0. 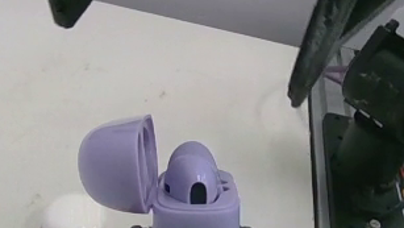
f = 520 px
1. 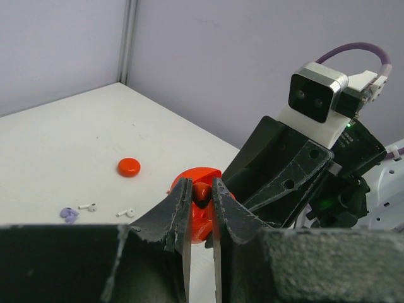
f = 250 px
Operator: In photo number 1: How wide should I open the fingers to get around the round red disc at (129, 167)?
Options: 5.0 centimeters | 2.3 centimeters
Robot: 5.0 centimeters
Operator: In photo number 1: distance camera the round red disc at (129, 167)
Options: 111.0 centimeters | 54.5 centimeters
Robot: 54.5 centimeters
